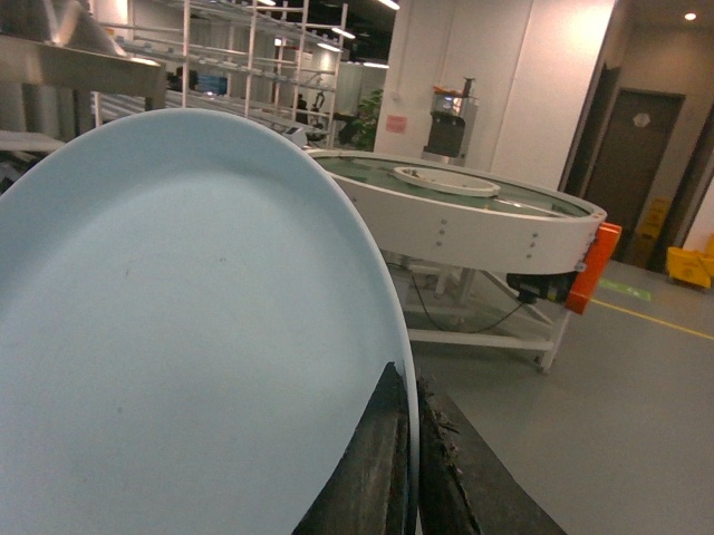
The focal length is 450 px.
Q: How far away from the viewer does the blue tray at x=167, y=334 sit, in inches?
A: ~5.2 in.
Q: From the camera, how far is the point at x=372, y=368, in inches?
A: ~4.3 in.
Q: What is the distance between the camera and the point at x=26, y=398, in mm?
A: ~140 mm.
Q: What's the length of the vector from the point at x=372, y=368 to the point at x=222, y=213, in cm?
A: ~7.0 cm.
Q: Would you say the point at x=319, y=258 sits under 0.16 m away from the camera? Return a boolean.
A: True
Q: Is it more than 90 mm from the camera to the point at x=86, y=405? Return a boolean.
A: True
